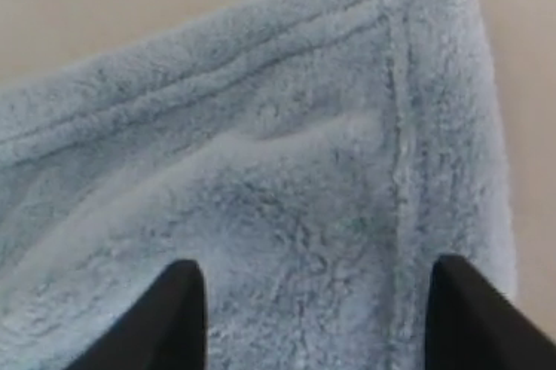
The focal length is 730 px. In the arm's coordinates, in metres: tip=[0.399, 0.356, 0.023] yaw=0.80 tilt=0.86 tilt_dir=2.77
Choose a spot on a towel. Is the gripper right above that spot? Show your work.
Towel: pixel (299, 141)
Going straight down, the gripper lands at: (385, 338)
Offset right in the image ≈ -0.018 m
Offset up in the image ≈ 0.045 m
Image right, in the arm's axes = (cos(yaw), sin(yaw)) = (cos(0.80), sin(0.80)) = (0.697, 0.717)
Image up, in the arm's axes = (-sin(yaw), cos(yaw)) = (-0.717, 0.697)
Move = offset right * image right + offset up * image up = -0.018 * (0.697, 0.717) + 0.045 * (-0.717, 0.697) = (-0.045, 0.018) m
New position = tip + move = (0.399, 0.356) + (-0.045, 0.018) = (0.354, 0.374) m
Distance to move = sqrt((-0.045)^2 + 0.018^2) = 0.048 m
Lined up (within 0.02 m)? 0.048 >= 0.02, so no
